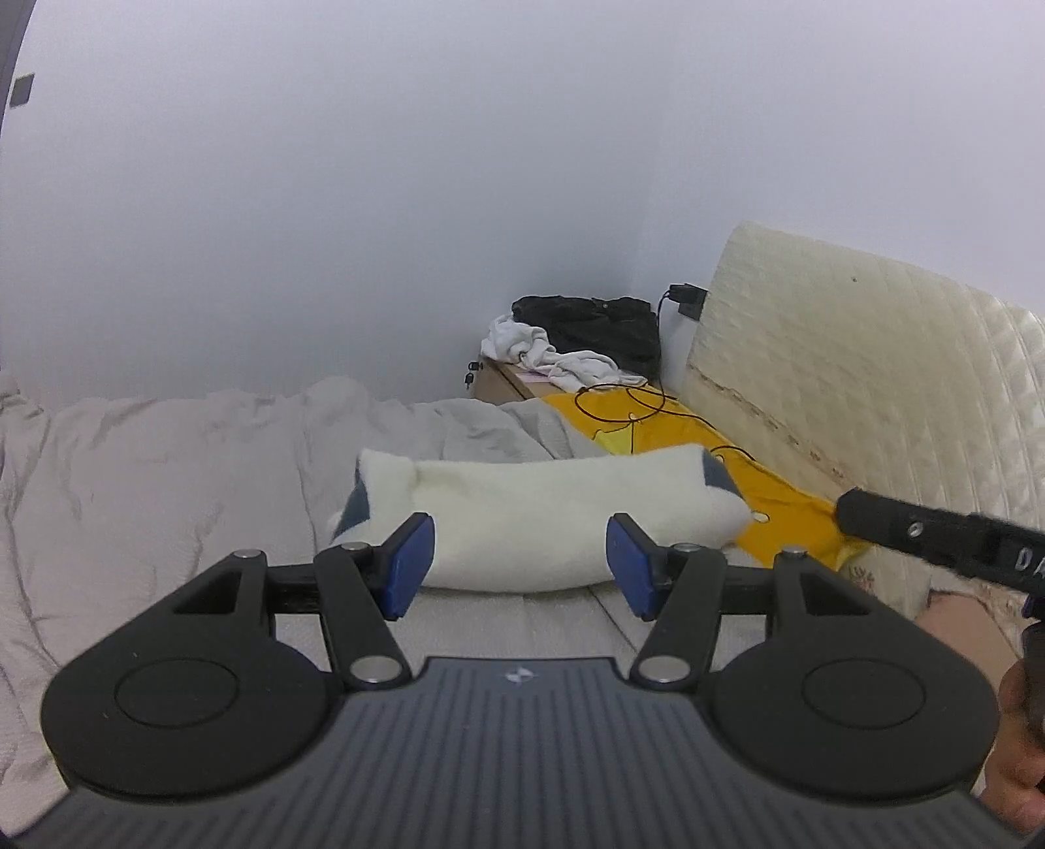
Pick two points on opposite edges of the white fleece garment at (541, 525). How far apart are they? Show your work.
Real size ≈ 17.0 cm
Edges: (541, 461), (543, 591)
Size in pixels = √((543 - 541)² + (591 - 461)²) = 130 px
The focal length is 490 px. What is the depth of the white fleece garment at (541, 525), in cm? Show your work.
Distance from the camera = focal length × real size / size in pixels = 490 × 17.0 / 130 = 64.1 cm
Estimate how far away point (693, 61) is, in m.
1.153
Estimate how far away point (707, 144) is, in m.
1.176
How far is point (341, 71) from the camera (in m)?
1.003
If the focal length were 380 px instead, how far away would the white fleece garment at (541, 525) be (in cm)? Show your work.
Distance from the camera = focal length × real size / size in pixels = 380 × 17.0 / 130 = 49.7 cm
